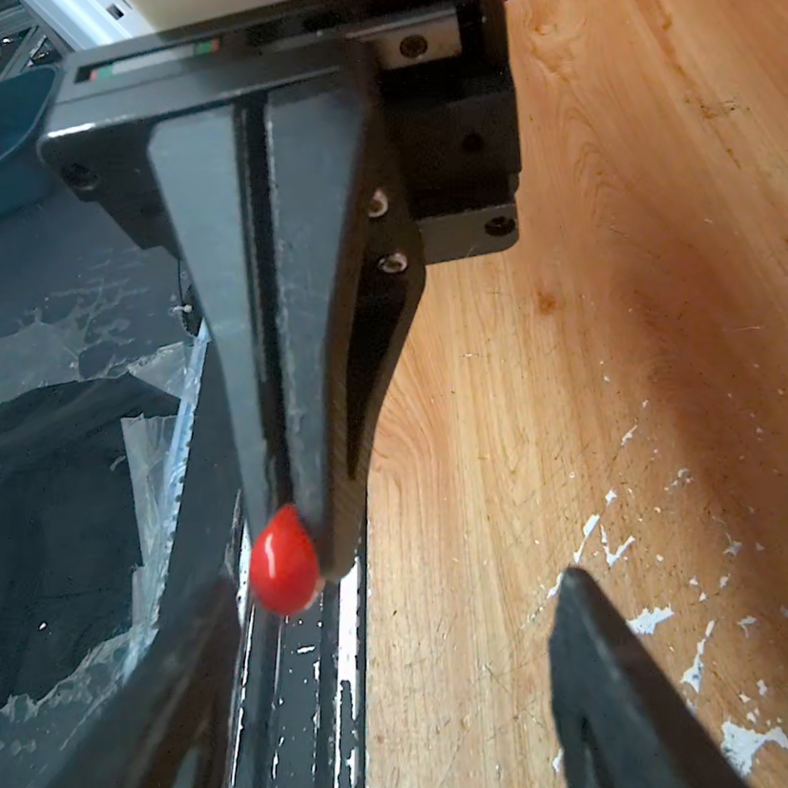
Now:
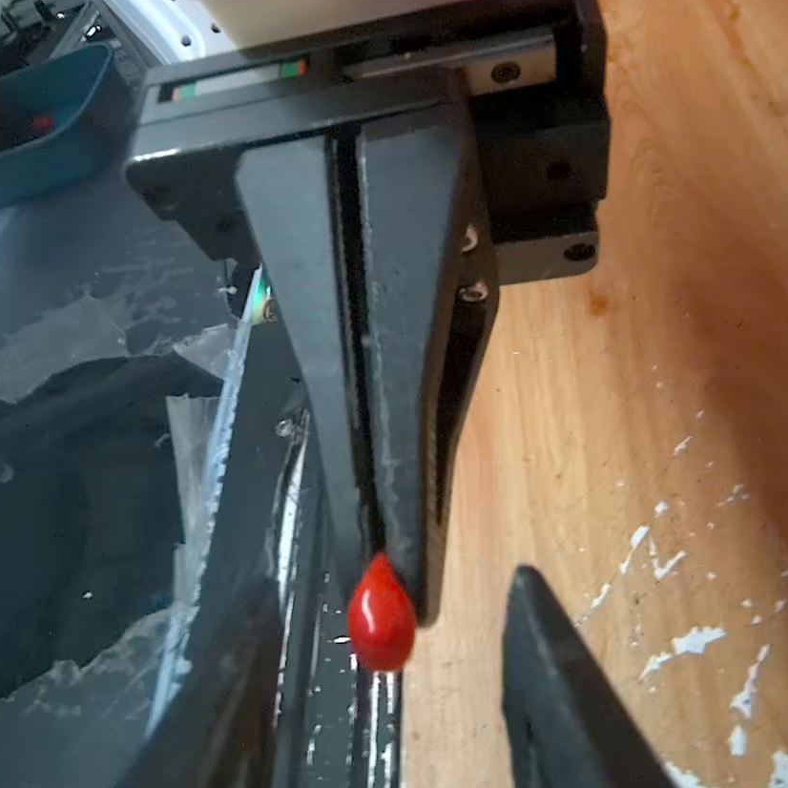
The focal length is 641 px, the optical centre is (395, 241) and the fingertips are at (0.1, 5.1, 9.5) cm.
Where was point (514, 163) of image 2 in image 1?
[430, 138]
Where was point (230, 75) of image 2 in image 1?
[146, 56]
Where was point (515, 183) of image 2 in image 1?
[433, 159]
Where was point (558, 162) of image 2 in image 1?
[471, 134]
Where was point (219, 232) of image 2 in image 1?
[143, 216]
